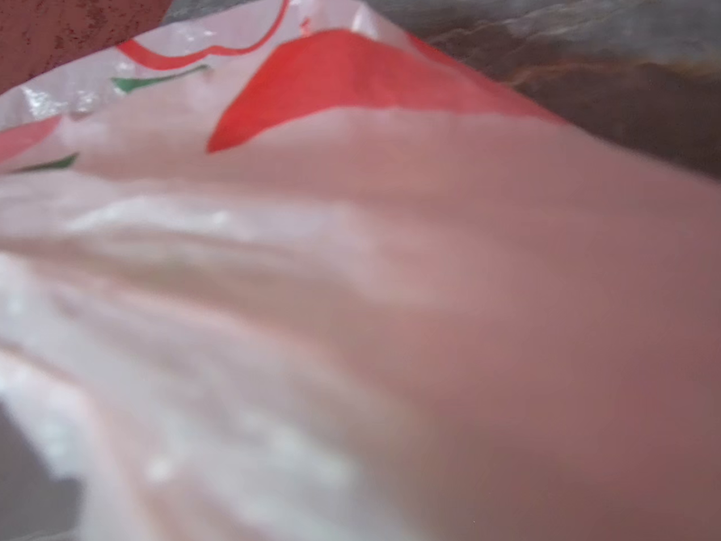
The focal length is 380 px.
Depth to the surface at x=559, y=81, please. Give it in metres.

Around 0.167 m

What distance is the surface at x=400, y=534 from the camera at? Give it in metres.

Around 0.100 m

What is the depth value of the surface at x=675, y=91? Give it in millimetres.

Around 152 mm

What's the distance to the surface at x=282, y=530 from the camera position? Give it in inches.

Around 4.1 in

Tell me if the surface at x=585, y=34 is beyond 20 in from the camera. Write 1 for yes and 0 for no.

0

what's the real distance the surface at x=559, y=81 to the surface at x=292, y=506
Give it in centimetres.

Around 17.7 cm

